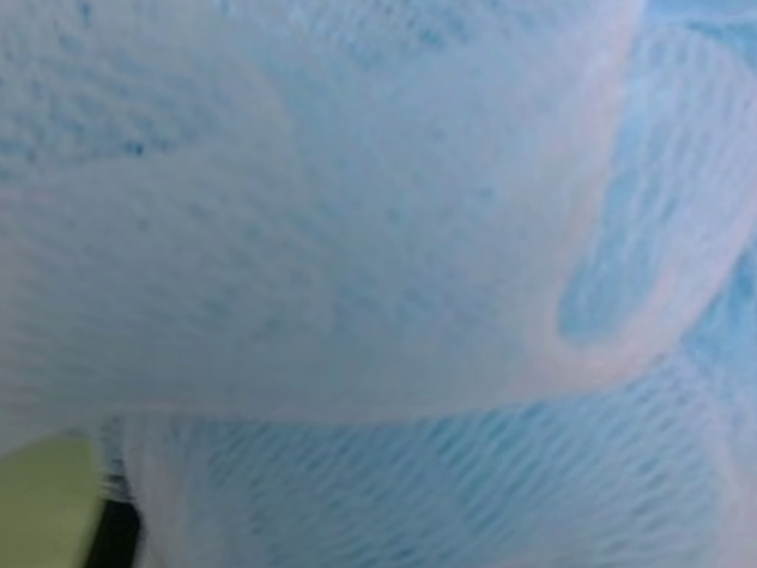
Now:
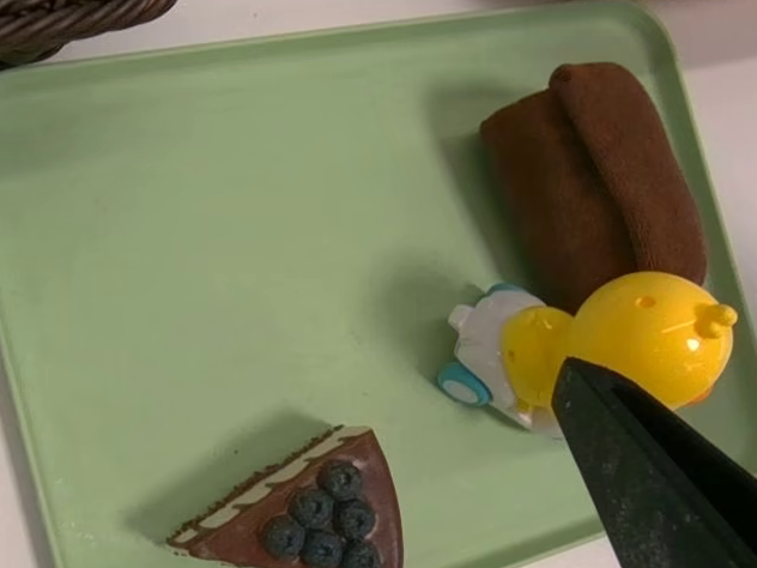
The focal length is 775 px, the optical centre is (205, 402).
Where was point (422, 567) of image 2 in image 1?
out of view
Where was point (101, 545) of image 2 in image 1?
out of view
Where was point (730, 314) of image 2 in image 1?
out of view
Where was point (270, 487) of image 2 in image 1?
out of view
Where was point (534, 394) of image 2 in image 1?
out of view
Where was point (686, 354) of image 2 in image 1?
out of view
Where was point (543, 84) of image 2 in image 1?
out of view
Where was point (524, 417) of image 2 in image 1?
out of view
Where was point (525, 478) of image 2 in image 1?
out of view
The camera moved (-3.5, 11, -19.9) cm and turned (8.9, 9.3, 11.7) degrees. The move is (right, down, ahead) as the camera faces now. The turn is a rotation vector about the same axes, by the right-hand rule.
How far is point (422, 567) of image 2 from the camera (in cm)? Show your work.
Match in image 1: out of view, so can't triangulate
Estimated depth ≈ 36.1 cm
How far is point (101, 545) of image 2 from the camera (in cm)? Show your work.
Match in image 1: out of view, so can't triangulate
Estimated depth ≈ 32.7 cm
